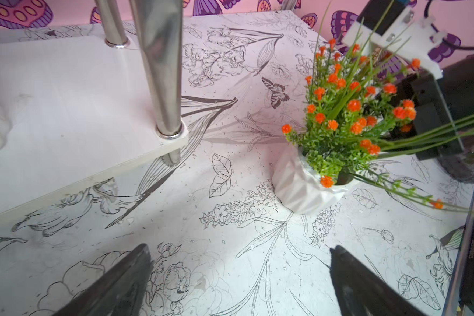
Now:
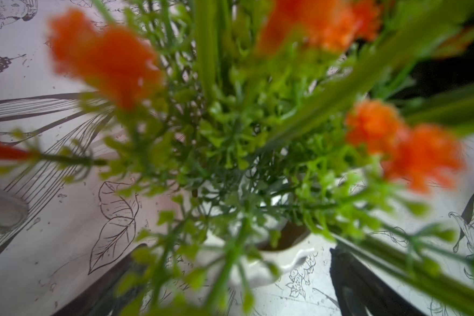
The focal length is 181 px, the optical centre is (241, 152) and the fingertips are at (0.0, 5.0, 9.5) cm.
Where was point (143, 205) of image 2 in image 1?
[234, 172]
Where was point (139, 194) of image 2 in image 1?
[233, 165]
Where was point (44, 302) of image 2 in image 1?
[190, 204]
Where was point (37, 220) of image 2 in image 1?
[184, 164]
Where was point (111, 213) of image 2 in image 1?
[218, 171]
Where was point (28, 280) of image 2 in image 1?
[183, 192]
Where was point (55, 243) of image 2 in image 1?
[194, 178]
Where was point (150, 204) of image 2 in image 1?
[237, 173]
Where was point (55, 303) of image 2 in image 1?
[195, 206]
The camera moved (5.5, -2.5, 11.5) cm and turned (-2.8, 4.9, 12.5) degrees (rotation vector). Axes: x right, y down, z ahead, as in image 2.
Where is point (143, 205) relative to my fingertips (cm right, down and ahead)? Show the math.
Same point in image 1: (234, 172)
Lens distortion: small
Corrected for the turn = (234, 172) rotated by (2.8, -4.9, -12.5) degrees = (222, 166)
Disparity in x = 222 - 143 = 79 px
Pixels from centre = 222 - 241 = -19 px
Depth = (focal length × move right - pixels from centre × move ahead) / disparity = (181 × 5.5 - (-19) × 11.5) / 79 = (995.5 - (-218.5)) / 79 = 1214 / 79 = 15.4 cm
Right of the camera ≈ -8.4 cm
Down from the camera ≈ 4.2 cm
Offset = (right, down, depth) - fingertips = (-8.4, 4.2, 15.4) - (0.0, 5.0, 9.5) = (-8.4, -0.8, 5.9) cm
Is that point where the fingertips would close? no
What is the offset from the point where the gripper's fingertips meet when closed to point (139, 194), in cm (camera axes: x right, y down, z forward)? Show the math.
Same point in image 1: (233, 165)
Lens distortion: small
Corrected for the turn = (233, 165) rotated by (2.8, -4.9, -12.5) degrees = (220, 159)
Disparity in x = 220 - 139 = 81 px
Pixels from centre = 220 - 241 = -21 px
Depth = (focal length × move right - pixels from centre × move ahead) / disparity = (181 × 5.5 - (-21) × 11.5) / 81 = (995.5 - (-241.5)) / 81 = 1237 / 81 = 15.3 cm
Right of the camera ≈ -8.6 cm
Down from the camera ≈ 3.3 cm
Offset = (right, down, depth) - fingertips = (-8.6, 3.3, 15.3) - (0.0, 5.0, 9.5) = (-8.6, -1.7, 5.8) cm
Is that point where the fingertips would close? no
